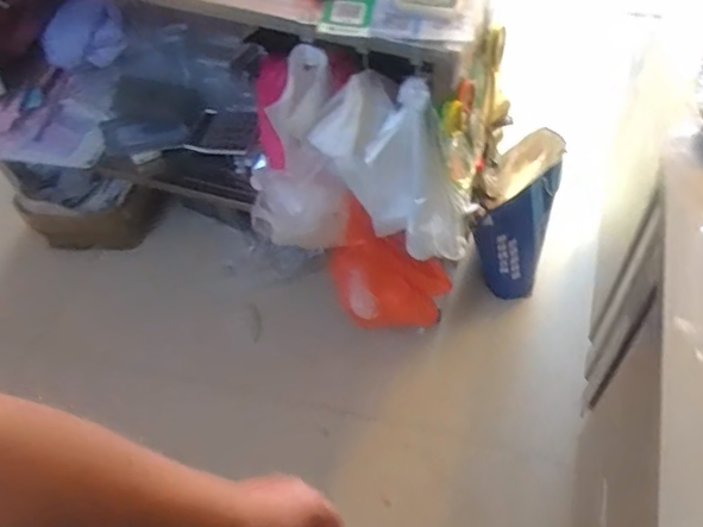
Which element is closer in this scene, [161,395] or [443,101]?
[443,101]

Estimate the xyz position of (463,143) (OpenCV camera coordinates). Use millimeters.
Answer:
(210, -226, 1214)

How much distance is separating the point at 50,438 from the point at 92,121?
4.400 feet

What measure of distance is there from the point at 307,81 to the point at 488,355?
0.843 metres

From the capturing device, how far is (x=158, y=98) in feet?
5.729

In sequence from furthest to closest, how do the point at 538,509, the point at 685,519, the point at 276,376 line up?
the point at 276,376 → the point at 538,509 → the point at 685,519

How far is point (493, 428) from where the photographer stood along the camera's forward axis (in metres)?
1.540

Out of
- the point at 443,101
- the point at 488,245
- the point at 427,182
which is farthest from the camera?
the point at 488,245

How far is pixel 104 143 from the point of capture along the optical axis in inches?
66.33

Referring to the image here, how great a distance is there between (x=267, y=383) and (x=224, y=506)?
116.7cm

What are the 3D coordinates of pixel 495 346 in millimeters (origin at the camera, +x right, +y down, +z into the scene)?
(357, 205, 1618)

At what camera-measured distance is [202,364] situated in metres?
1.782

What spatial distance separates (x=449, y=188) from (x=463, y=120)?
13.1 cm

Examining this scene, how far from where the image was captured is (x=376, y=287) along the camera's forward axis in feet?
4.612

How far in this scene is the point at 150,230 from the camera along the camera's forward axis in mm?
1902

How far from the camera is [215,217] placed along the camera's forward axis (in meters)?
1.834

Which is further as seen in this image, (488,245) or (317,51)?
(488,245)

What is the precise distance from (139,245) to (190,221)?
0.537 ft

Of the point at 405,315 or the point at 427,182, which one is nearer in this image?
the point at 427,182

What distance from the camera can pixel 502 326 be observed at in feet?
5.377

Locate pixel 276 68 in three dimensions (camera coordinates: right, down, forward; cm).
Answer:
(-17.9, -47.6, 162.0)

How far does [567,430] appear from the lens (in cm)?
144.9

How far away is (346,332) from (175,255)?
1.696 ft
